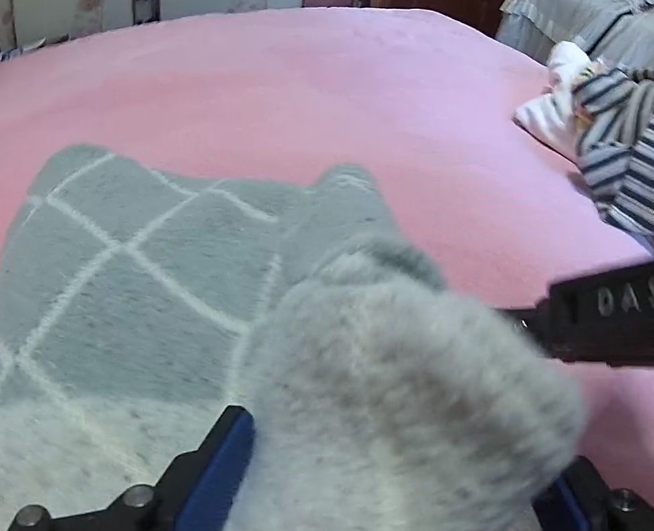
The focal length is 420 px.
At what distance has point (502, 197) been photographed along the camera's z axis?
326 mm

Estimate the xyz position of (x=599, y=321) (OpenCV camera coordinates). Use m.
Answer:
(0.057, 0.011, 0.073)

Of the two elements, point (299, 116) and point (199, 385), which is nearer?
point (199, 385)

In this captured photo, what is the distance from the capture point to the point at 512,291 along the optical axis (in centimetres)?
24.5

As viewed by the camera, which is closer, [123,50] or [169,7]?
[123,50]

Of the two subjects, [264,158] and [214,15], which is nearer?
[264,158]

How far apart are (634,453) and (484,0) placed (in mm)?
2911

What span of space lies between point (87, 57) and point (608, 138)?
105.3cm

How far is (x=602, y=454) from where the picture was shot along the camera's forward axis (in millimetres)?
160

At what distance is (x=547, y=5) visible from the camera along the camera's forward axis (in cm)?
122.9

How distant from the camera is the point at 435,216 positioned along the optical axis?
0.982 ft

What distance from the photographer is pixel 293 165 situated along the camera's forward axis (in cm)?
34.7

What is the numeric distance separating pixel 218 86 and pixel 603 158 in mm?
471

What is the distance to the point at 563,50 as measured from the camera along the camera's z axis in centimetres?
49.6

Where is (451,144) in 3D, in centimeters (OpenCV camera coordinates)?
(12.3, -12.5, 39.6)

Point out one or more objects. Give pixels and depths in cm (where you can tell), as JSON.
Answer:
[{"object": "sock", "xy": [127, 282]}, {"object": "bed", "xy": [315, 86], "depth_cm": 51.1}]

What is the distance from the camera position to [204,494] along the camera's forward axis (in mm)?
80

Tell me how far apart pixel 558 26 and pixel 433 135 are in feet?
4.331
